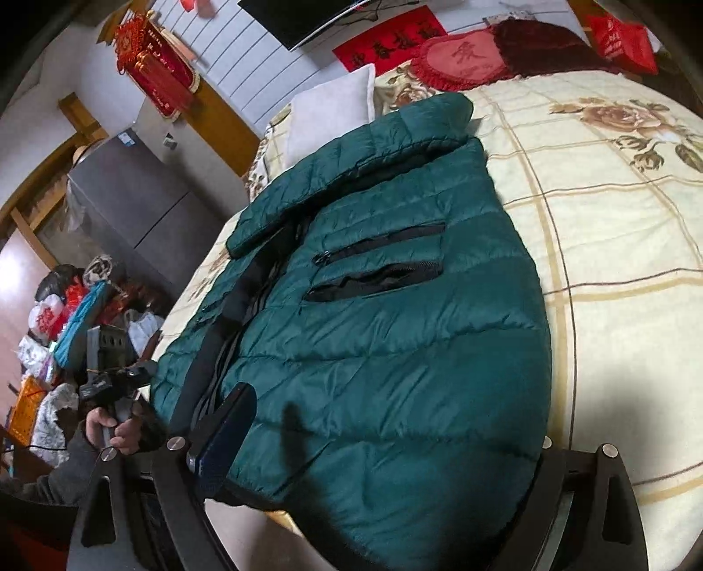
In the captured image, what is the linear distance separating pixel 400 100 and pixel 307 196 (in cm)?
86.6

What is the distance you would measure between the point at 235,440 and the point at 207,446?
0.051 feet

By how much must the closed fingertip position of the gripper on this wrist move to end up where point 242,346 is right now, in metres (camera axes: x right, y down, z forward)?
(-0.093, -0.008, 0.080)

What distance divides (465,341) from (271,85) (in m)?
1.520

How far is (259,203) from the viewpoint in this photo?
400mm

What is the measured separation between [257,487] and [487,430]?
0.110 m

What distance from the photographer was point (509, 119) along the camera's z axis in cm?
27.1

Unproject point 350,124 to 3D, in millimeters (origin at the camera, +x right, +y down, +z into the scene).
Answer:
(-11, -631, 753)

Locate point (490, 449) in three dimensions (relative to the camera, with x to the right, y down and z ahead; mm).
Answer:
(40, 41, 66)

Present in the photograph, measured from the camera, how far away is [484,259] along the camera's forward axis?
126mm

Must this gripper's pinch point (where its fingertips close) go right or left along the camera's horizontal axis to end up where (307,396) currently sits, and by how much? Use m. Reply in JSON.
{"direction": "left", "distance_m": 0.024}

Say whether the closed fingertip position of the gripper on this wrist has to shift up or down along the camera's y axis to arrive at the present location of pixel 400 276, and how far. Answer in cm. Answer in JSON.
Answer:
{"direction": "up", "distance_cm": 5.7}

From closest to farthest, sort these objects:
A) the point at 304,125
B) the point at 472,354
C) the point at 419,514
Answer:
the point at 419,514 < the point at 472,354 < the point at 304,125

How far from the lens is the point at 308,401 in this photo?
4.92 inches

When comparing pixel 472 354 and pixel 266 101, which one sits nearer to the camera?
pixel 472 354

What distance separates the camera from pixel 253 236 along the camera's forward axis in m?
0.378

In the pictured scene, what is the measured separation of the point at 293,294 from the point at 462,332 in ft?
0.480

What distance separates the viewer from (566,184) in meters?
0.146

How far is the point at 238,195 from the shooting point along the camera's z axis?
5.295 feet

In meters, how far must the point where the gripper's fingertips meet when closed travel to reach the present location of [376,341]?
0.024

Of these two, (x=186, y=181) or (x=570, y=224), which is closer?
(x=570, y=224)

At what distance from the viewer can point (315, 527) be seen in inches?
3.19

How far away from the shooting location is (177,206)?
1.302m

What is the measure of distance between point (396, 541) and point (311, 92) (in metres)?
1.217

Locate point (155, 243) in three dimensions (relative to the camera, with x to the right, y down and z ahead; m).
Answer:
(-1.093, -0.373, 1.164)

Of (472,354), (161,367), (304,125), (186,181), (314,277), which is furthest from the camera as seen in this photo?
(186,181)

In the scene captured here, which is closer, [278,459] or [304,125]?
[278,459]
